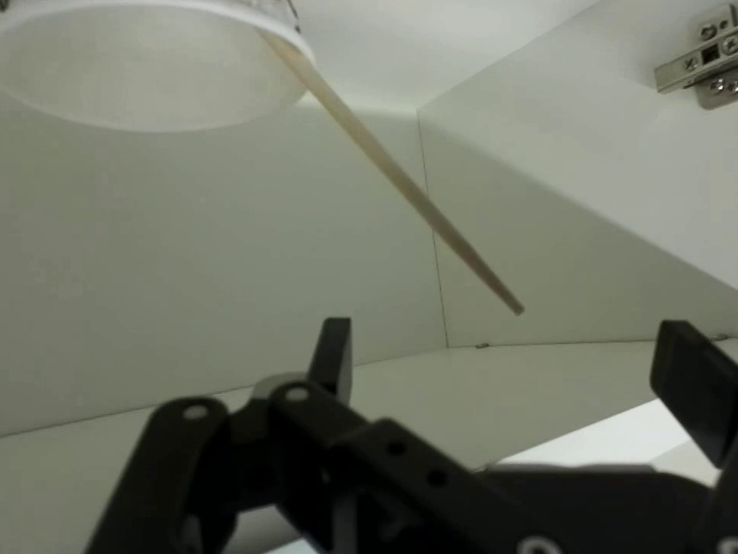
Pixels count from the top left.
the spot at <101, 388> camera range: 36.8 centimetres.
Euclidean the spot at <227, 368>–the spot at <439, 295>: 21.1 centimetres.
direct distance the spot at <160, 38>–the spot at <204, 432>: 13.4 centimetres.
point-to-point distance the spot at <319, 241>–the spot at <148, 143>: 14.6 centimetres.
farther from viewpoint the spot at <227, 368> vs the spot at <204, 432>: The spot at <227, 368>.
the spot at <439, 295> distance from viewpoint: 53.1 centimetres.
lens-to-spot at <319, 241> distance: 46.8 centimetres.
